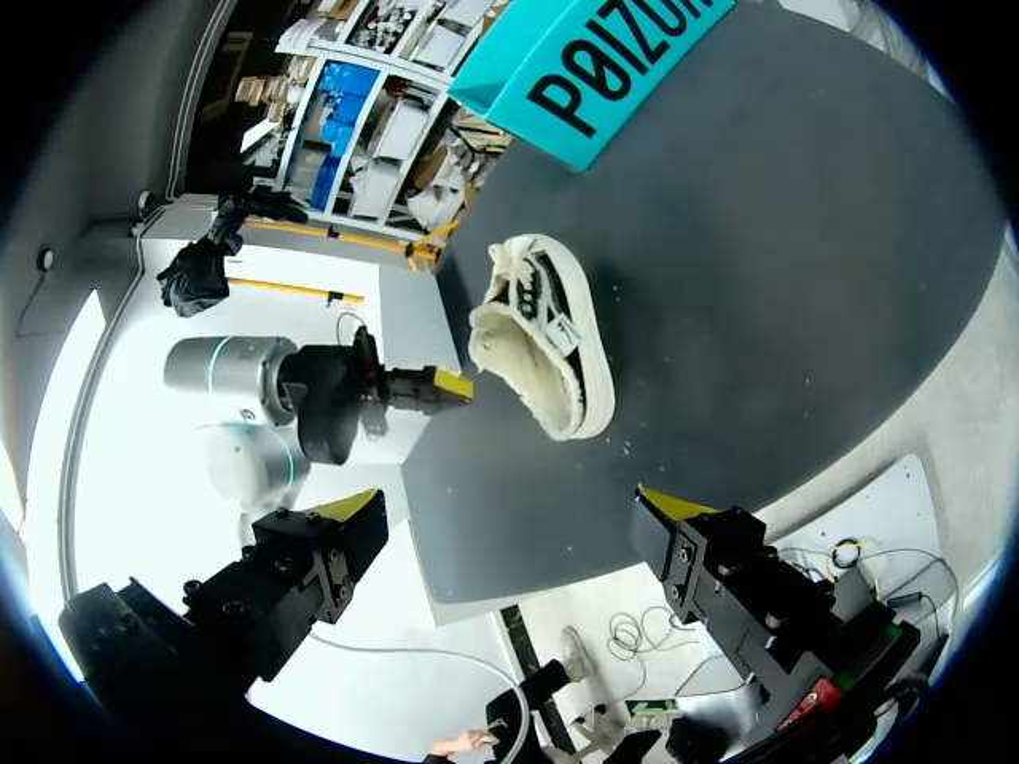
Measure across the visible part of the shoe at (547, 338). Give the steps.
True size ≈ 13.3 cm
Edge pixels: (471, 357), (596, 326)
Apparent size = sqrt((596 - 471)^2 + (357 - 326)^2) = 129 px
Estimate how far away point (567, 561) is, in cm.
34.8
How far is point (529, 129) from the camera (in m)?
0.311
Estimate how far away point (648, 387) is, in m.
0.292
